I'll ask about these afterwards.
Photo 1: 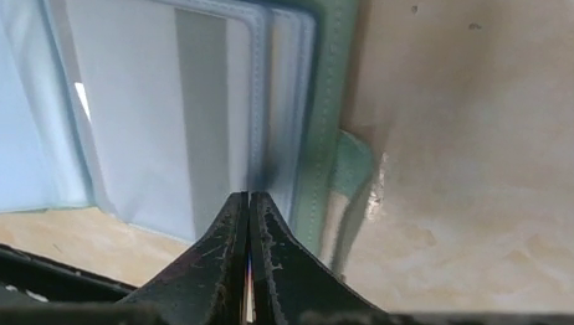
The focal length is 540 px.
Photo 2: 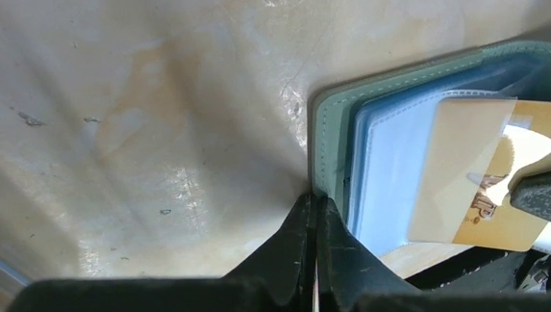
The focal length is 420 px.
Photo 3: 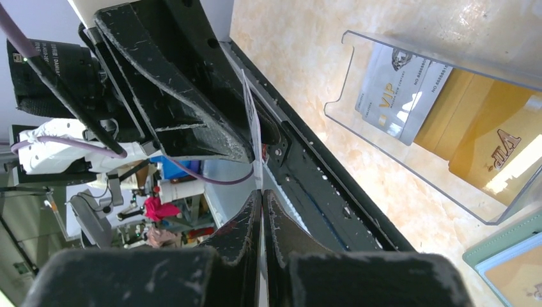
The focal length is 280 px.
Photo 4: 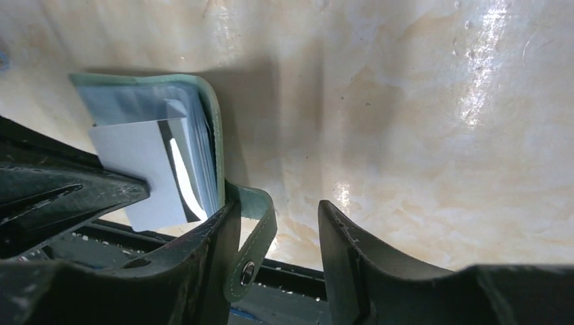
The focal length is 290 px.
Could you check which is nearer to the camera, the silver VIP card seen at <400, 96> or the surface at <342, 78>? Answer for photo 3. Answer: the silver VIP card seen at <400, 96>
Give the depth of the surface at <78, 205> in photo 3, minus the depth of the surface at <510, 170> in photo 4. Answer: 59.4 cm
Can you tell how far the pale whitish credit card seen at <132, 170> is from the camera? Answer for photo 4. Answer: 17.6 cm
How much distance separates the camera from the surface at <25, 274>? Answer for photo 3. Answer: 404.8 cm
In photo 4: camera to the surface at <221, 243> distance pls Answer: 10.1 cm
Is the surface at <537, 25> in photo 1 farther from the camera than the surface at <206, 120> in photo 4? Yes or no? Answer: no
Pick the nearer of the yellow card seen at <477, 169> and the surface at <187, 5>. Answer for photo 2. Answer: the surface at <187, 5>
